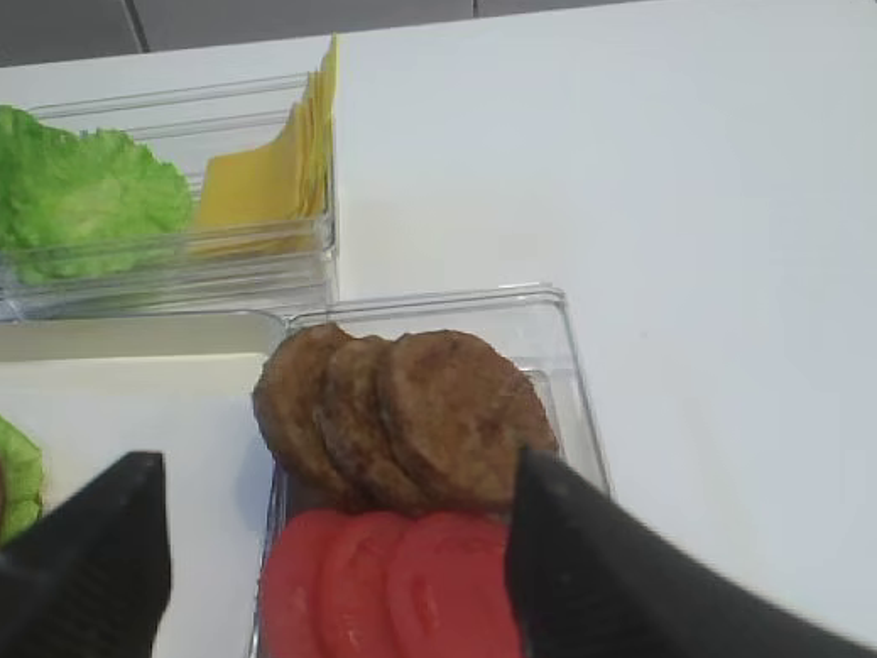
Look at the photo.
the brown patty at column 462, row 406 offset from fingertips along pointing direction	22.2 centimetres
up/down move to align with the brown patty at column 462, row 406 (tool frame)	down 9.2 centimetres
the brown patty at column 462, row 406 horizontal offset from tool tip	right 5.5 centimetres
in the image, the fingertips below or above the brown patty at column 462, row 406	below
